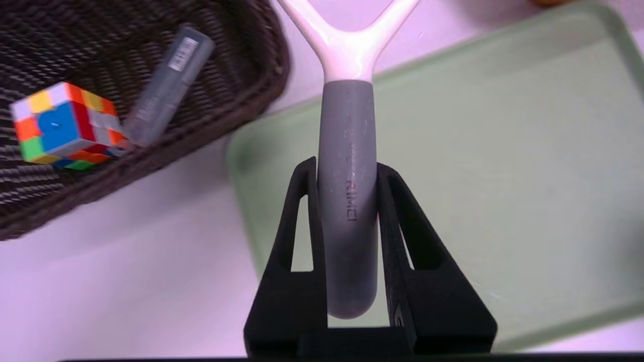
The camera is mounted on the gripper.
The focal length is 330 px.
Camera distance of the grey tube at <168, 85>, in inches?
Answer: Around 12.3 in.
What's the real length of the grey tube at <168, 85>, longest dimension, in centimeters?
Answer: Roughly 12.7 cm.
